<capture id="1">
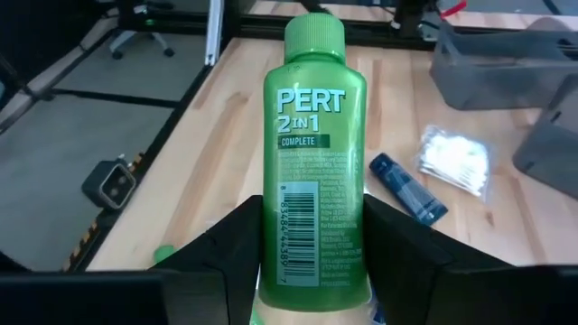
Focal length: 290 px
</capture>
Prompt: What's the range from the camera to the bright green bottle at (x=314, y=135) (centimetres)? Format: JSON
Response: {"value_cm": 9.0}

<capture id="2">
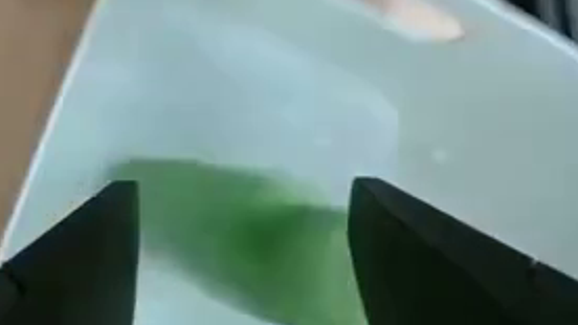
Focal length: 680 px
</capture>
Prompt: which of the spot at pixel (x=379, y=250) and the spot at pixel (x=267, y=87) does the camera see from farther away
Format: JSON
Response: {"value": "spot at pixel (x=267, y=87)"}

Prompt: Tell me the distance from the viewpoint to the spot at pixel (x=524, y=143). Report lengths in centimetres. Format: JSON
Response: {"value_cm": 20.6}

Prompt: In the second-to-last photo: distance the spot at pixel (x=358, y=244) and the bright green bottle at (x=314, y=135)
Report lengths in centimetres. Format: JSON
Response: {"value_cm": 3.7}

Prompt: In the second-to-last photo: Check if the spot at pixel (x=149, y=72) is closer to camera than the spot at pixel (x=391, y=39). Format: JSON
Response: {"value": false}

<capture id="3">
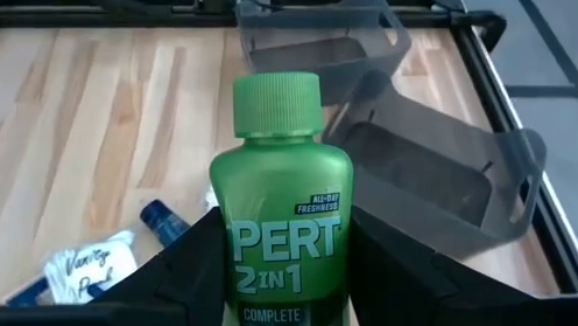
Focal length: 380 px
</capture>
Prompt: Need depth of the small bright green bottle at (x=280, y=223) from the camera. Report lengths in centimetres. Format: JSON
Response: {"value_cm": 8.8}

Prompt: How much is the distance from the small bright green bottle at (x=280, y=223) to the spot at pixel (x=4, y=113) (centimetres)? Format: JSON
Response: {"value_cm": 53.0}

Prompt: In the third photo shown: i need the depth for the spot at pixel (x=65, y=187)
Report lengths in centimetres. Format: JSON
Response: {"value_cm": 41.2}

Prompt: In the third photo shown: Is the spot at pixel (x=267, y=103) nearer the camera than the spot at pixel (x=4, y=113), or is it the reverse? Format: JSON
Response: {"value": "spot at pixel (x=267, y=103)"}

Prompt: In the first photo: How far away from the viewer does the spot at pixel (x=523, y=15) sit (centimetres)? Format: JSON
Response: {"value_cm": 65.4}

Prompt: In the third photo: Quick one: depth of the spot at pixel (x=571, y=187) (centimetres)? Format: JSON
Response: {"value_cm": 149.4}

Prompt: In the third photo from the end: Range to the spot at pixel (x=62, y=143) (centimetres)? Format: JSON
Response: {"value_cm": 168.1}

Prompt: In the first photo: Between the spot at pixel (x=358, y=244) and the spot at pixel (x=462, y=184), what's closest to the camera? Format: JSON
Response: {"value": "spot at pixel (x=358, y=244)"}

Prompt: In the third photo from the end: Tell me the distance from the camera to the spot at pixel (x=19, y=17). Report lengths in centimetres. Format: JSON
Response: {"value_cm": 193.6}

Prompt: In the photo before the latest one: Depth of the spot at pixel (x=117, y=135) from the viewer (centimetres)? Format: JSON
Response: {"value_cm": 20.9}

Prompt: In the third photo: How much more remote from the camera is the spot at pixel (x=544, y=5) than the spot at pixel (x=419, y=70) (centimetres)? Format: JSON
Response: {"value_cm": 156.9}

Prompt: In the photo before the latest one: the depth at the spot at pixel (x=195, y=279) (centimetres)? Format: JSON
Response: {"value_cm": 22.3}

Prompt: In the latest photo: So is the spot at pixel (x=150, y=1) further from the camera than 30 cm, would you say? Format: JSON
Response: {"value": true}

